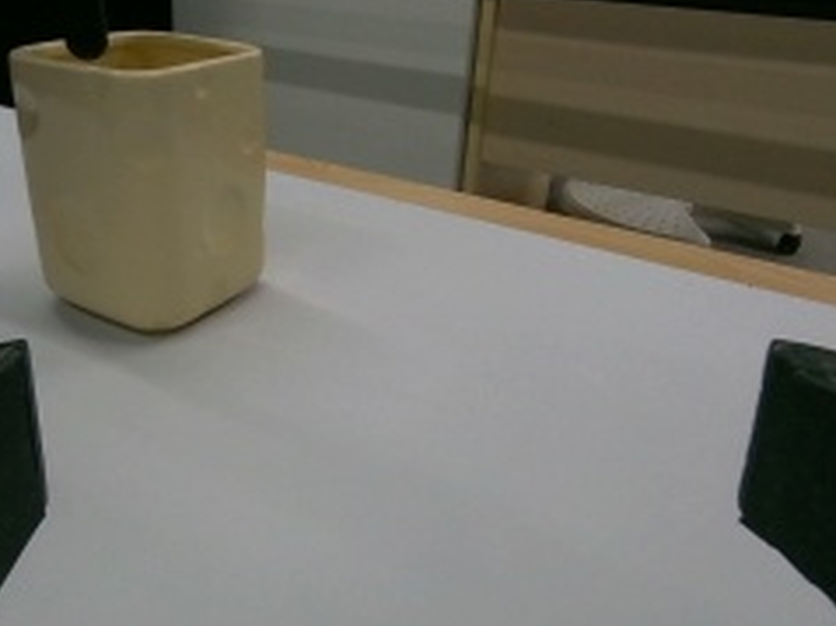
From the image, the width of the cup is estimated at 10 centimetres.
The camera sees the cup at a depth of 28 centimetres.
